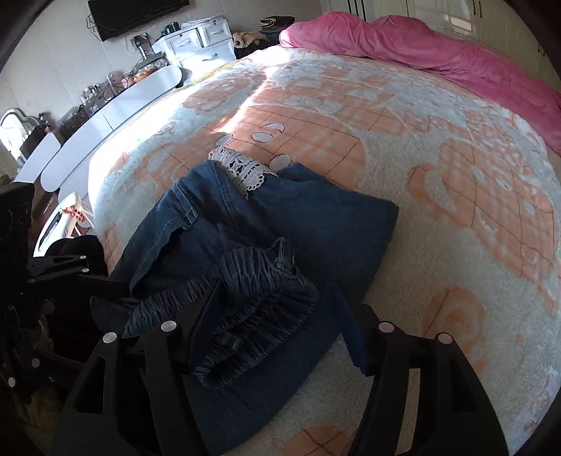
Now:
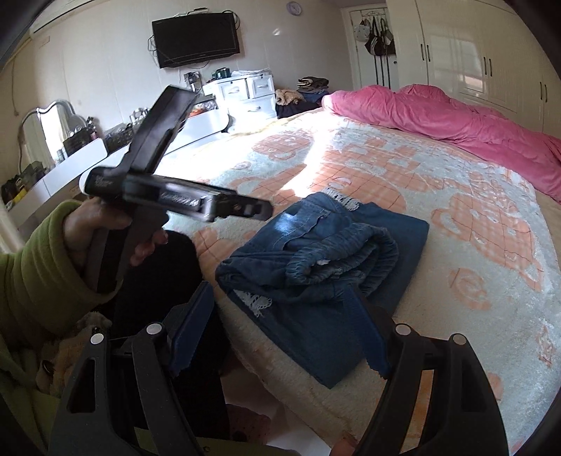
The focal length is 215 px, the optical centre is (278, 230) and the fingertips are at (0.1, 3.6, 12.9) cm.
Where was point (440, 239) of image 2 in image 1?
[421, 225]
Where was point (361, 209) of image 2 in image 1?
[270, 186]
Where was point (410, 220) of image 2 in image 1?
[361, 202]
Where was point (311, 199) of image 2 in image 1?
[187, 179]
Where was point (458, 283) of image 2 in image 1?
[441, 324]
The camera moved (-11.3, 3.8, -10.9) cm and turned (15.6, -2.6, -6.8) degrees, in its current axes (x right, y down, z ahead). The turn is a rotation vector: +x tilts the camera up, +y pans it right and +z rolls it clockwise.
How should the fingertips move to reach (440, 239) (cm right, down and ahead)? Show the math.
Match in image 1: (421, 225)
Lens distortion: large, but it mostly cancels out here
Corrected for the turn = (421, 225) rotated by (-15.6, 2.6, 6.8) degrees = (438, 305)
Shift in y = 305 - 239 = 66 px
Pixels from centre = 305 - 230 = 75 px
Depth = (focal length * move down - pixels from centre * move ahead) / shift = (215 * 3.8 - 75 * (-10.9)) / 66 = (817 - (-817.5)) / 66 = 1634.5 / 66 = 24.8 cm
Right of the camera ≈ 23.6 cm
Down from the camera ≈ 1.2 cm
From the fingertips = (right, down, depth) - fingertips = (23.6, 1.2, 24.8) - (0.1, 3.6, 12.9) = (23.5, -2.4, 11.9) cm
Between the fingers? no
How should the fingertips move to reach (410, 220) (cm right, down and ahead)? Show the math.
Match in image 1: (361, 202)
Lens distortion: large, but it mostly cancels out here
Corrected for the turn = (361, 202) rotated by (-15.6, 2.6, 6.8) degrees = (372, 272)
Shift in y = 272 - 220 = 52 px
Pixels from centre = 272 - 230 = 42 px
Depth = (focal length * move down - pixels from centre * move ahead) / shift = (215 * 3.8 - 42 * (-10.9)) / 52 = (817 - (-457.8)) / 52 = 1274.8 / 52 = 24.5 cm
Right of the camera ≈ 17.2 cm
Down from the camera ≈ -1.4 cm
From the fingertips = (right, down, depth) - fingertips = (17.2, -1.4, 24.5) - (0.1, 3.6, 12.9) = (17.1, -5.0, 11.6) cm
Between the fingers? no
